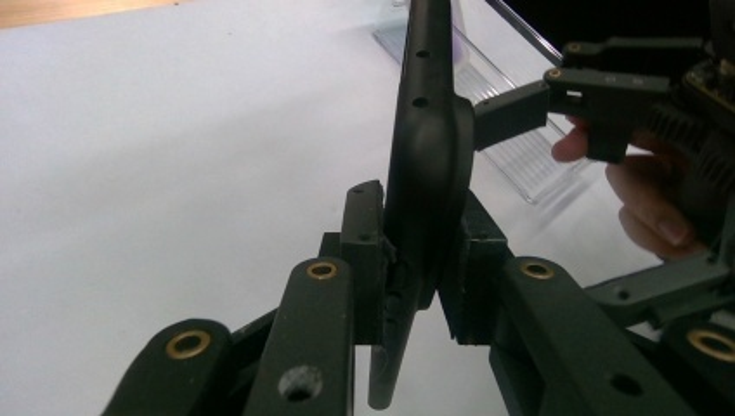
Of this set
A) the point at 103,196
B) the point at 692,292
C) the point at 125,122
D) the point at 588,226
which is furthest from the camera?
the point at 588,226

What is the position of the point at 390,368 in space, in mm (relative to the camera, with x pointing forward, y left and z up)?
(123, -8, -52)

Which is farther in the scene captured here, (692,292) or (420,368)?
(420,368)

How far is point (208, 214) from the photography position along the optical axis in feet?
0.838

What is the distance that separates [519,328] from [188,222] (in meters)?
0.235

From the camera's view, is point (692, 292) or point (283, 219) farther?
point (283, 219)

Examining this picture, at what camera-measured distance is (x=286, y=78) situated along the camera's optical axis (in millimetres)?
340

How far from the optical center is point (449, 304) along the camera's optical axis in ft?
0.286

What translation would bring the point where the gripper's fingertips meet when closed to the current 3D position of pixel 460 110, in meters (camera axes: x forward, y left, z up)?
(-0.030, -0.010, 0.023)

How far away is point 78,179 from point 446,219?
0.849 ft

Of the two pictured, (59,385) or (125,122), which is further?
(125,122)

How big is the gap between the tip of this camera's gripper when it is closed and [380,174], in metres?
0.209

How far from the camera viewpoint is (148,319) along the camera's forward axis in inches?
8.40

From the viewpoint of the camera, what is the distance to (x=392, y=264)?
0.089m

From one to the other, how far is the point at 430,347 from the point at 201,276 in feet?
0.517

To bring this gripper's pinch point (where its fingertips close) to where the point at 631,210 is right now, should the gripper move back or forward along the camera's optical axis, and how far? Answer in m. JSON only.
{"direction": "forward", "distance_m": 0.088}

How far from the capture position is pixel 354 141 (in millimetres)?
328

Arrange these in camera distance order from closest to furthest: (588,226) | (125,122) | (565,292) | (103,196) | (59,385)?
(565,292), (59,385), (103,196), (125,122), (588,226)

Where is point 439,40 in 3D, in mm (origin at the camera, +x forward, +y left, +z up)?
(93, -18, 42)

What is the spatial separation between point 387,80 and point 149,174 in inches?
9.20

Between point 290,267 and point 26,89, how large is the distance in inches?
8.73

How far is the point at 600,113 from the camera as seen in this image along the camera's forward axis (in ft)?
0.574

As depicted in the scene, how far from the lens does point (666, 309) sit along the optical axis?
0.115 m

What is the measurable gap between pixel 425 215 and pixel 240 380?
4.7 centimetres

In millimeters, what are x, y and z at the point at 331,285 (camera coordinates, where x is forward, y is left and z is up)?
(69, 7, -14)

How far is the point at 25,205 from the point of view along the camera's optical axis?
224 mm

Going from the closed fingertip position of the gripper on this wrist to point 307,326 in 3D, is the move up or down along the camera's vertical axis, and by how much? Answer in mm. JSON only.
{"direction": "down", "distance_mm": 17}
